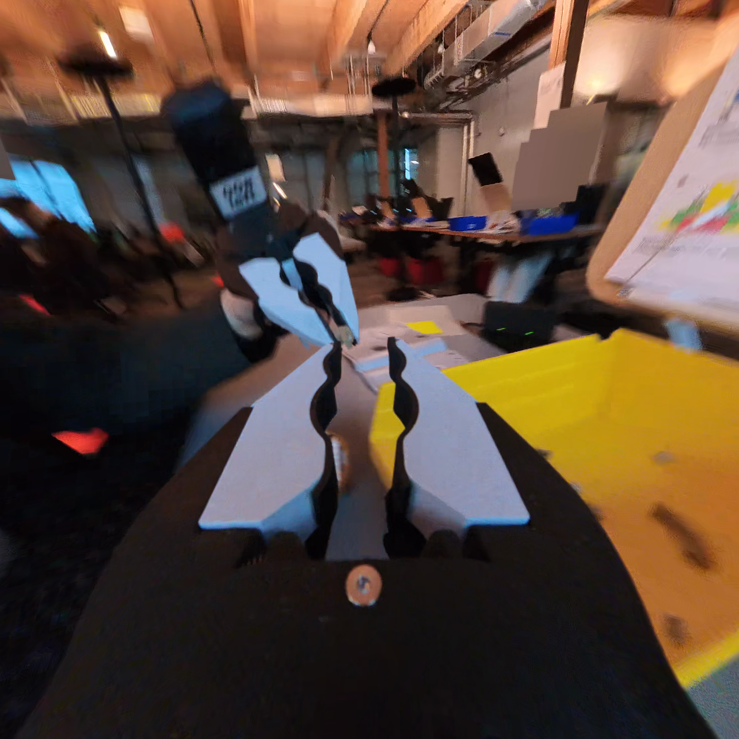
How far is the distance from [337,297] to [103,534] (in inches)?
10.51

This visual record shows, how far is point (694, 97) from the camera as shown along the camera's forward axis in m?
0.313

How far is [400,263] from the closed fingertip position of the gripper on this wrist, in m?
4.238

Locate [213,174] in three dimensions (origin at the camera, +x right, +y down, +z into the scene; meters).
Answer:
(-0.108, -0.134, 0.214)

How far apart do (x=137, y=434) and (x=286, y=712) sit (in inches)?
15.64

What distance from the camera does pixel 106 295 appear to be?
2.737 m

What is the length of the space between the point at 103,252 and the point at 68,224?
38.2cm

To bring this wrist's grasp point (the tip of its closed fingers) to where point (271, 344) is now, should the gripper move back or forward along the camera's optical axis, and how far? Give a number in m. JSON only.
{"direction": "forward", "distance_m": 0.186}

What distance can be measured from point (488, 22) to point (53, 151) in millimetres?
5904

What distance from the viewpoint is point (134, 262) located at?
12.596 ft

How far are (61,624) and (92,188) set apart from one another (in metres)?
6.592

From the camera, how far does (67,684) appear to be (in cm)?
4.3

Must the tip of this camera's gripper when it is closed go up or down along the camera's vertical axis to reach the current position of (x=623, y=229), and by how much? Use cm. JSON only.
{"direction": "up", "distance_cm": 14.9}

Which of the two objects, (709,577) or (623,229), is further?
(623,229)

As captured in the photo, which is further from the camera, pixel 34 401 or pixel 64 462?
pixel 64 462

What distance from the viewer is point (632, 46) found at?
4.552 meters

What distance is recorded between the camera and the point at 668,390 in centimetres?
29.8

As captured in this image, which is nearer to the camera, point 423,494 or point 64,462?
point 423,494

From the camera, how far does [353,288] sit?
167.07 inches

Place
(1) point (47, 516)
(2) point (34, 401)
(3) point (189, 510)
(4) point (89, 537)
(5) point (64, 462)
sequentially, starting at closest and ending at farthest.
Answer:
1. (3) point (189, 510)
2. (4) point (89, 537)
3. (1) point (47, 516)
4. (2) point (34, 401)
5. (5) point (64, 462)

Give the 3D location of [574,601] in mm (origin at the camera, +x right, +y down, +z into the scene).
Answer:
(34, 38, 52)

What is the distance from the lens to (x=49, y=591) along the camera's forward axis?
0.210 m

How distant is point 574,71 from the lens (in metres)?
2.677

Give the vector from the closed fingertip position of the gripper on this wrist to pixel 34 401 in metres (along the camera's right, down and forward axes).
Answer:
(-0.329, 0.045, 0.153)

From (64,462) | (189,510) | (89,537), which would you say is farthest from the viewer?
(64,462)

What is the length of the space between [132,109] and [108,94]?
11.570 feet

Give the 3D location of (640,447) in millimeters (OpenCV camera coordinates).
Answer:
(278, 80, 318)
